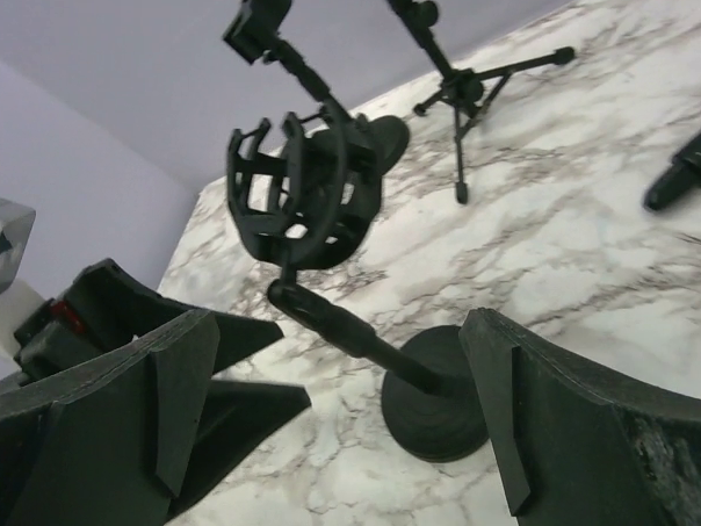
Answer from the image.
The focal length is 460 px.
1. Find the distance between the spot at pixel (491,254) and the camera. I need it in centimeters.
Approx. 41 centimeters
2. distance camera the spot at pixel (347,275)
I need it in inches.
Approx. 21 inches
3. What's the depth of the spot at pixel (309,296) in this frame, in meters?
Approx. 0.26 meters
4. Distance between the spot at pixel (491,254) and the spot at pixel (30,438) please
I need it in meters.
Approx. 0.39 meters
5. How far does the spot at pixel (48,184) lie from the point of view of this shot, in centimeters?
Approx. 80 centimeters
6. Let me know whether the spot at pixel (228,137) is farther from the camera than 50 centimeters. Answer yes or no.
Yes
